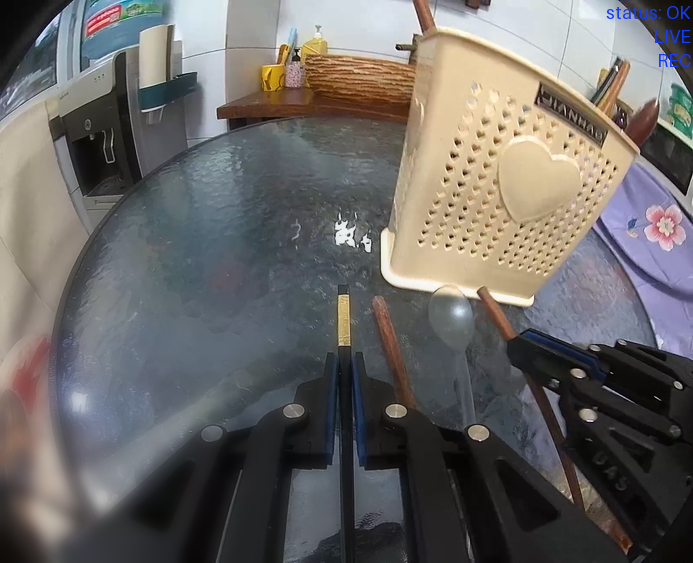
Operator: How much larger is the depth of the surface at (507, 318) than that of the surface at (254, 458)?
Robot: Measured from the camera, the surface at (507, 318) sits behind the surface at (254, 458) by 11 centimetres.
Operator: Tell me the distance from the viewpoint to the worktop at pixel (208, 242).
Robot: The camera is separated from the worktop at pixel (208, 242) by 19 centimetres.
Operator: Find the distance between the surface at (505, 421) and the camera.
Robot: The surface at (505, 421) has a depth from the camera of 12 centimetres.
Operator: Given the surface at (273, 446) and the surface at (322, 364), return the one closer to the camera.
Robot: Comparing the surface at (273, 446) and the surface at (322, 364), the smaller distance from the camera belongs to the surface at (273, 446).
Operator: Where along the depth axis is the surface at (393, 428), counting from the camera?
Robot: The range from the camera to the surface at (393, 428) is 8 centimetres.
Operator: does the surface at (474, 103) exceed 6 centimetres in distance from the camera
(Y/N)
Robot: Y
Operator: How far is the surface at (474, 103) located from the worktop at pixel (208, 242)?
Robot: The straight-line distance between the surface at (474, 103) and the worktop at pixel (208, 242) is 20 centimetres.
